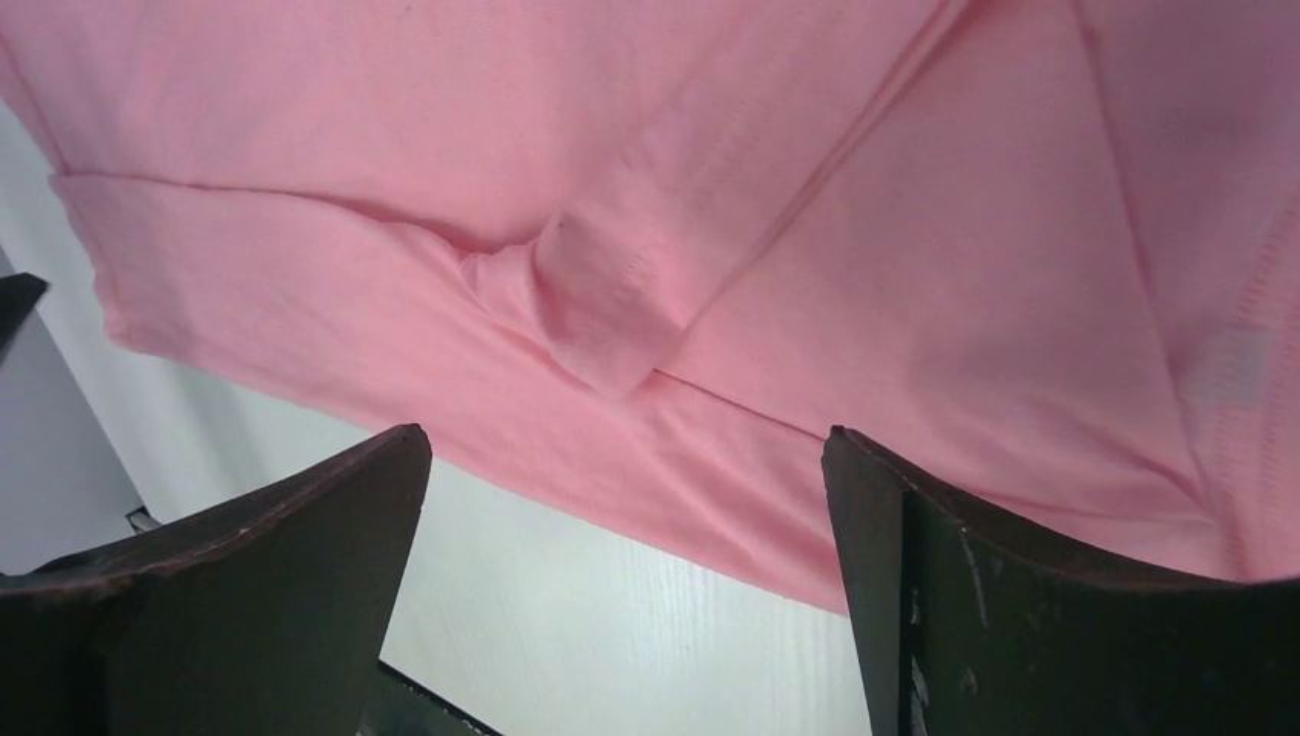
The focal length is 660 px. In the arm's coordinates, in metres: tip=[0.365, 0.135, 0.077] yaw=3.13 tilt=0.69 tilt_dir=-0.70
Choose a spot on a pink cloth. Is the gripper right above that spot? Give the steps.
Pink cloth: pixel (633, 238)
Going straight down, the gripper lands at: (735, 347)
Gap right in the image: about -0.034 m
Gap up in the image: about 0.029 m
Image right, in the arm's axes = (cos(yaw), sin(yaw)) = (cos(3.13), sin(3.13)) = (-1.000, 0.012)
Image up, in the arm's axes = (-sin(yaw), cos(yaw)) = (-0.012, -1.000)
Move = gap right * image right + gap up * image up = -0.034 * (-1.000, 0.012) + 0.029 * (-0.012, -1.000) = (0.034, -0.029) m
Target = tip + move = (0.365, 0.135) + (0.034, -0.029) = (0.399, 0.106) m
Distance to move = sqrt(0.034^2 + (-0.029)^2) = 0.045 m
Lined up (within 0.02 m)? 0.045 >= 0.02, so no
